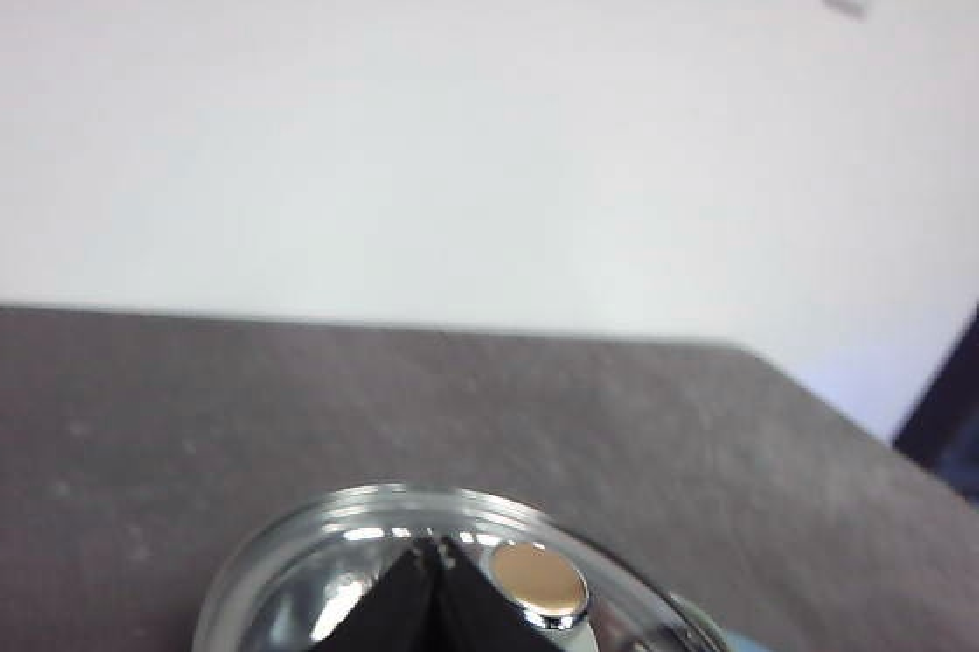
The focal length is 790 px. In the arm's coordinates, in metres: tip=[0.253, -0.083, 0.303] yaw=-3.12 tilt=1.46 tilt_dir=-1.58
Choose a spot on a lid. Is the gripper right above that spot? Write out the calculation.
Lid: pixel (289, 586)
Where the gripper would land: below the picture
Gap right in the picture ~ -0.021 m
Gap up in the picture ~ 0.176 m
Picture right, in the arm's axes = (cos(yaw), sin(yaw)) = (cos(-3.12), sin(-3.12)) = (-1.000, -0.022)
Picture up, in the arm's axes = (-sin(yaw), cos(yaw)) = (0.022, -1.000)
Move = gap right * picture right + gap up * picture up = -0.021 * (-1.000, -0.022) + 0.176 * (0.022, -1.000) = (0.025, -0.176) m
Goal = tip + move = (0.253, -0.083) + (0.025, -0.176) = (0.278, -0.259) m
Length of the move = sqrt(0.025**2 + (-0.176)**2) = 0.178 m
Lined up (within 0.02 m)? 0.178 >= 0.02, so no
